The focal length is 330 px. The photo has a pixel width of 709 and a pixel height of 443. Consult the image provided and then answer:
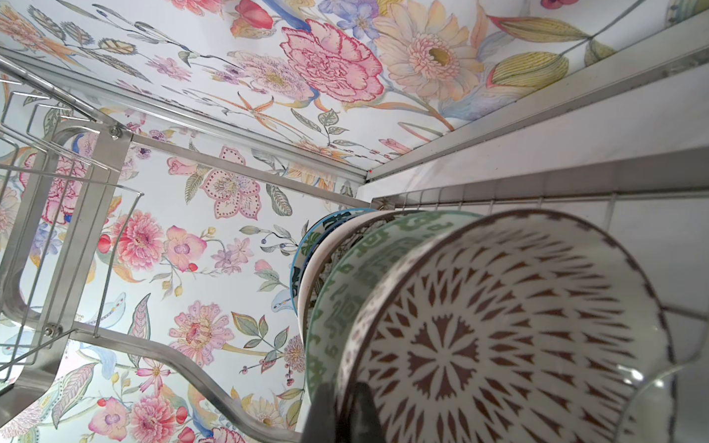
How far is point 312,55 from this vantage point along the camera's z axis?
37.9 centimetres

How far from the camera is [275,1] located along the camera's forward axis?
305mm

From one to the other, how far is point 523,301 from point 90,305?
0.931m

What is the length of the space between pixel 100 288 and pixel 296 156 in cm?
54.4

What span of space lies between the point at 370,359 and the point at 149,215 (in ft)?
2.670

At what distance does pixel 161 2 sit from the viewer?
355 mm

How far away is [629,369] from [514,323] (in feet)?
0.117

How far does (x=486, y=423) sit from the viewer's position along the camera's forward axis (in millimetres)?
138

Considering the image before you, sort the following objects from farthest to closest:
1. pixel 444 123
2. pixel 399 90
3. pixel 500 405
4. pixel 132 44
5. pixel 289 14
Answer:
pixel 132 44 → pixel 444 123 → pixel 399 90 → pixel 289 14 → pixel 500 405

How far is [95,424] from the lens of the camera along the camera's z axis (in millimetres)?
760

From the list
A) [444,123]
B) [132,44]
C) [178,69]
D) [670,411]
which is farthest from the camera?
[178,69]

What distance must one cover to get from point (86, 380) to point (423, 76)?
939 millimetres

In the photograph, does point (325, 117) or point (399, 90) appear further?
point (325, 117)

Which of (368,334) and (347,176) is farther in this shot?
(347,176)

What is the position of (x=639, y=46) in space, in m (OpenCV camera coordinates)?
(0.178, -0.103, 0.214)

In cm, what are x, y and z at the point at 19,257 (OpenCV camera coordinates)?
(-33.8, 3.4, 31.9)

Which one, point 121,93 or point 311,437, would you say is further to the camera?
point 121,93

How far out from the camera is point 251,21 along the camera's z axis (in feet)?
1.132

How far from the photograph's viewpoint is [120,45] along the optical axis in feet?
1.641

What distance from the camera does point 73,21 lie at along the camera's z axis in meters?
0.460

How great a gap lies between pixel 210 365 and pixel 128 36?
0.684 meters

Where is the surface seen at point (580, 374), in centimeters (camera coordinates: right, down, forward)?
(8.3, 5.3, 12.9)

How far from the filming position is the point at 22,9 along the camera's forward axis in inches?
18.26
